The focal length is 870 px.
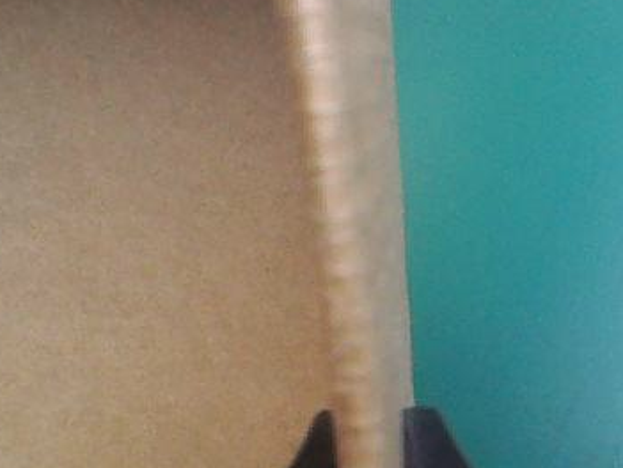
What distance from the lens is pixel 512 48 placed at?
507 millimetres

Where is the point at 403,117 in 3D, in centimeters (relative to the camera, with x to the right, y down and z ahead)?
(5.5, -6.9, 51.6)

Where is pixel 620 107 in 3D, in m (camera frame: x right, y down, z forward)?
(0.164, -0.068, 0.459)

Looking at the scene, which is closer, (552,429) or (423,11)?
(552,429)

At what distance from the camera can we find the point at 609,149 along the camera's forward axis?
17.68 inches

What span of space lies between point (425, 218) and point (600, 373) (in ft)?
0.422

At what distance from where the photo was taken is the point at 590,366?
1.299 ft

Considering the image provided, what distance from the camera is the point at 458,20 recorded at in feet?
1.755

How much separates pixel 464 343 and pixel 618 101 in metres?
0.156

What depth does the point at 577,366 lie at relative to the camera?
1.307ft

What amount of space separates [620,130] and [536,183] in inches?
2.02

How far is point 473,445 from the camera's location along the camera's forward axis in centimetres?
40.3

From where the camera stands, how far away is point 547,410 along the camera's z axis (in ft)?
1.296

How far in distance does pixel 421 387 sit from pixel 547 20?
0.232m

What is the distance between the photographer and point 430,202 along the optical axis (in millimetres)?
477

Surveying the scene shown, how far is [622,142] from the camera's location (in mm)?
448

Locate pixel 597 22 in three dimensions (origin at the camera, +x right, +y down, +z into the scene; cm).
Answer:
(16.2, -12.1, 49.2)

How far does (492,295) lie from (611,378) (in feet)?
0.238

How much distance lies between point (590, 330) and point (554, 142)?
0.368ft
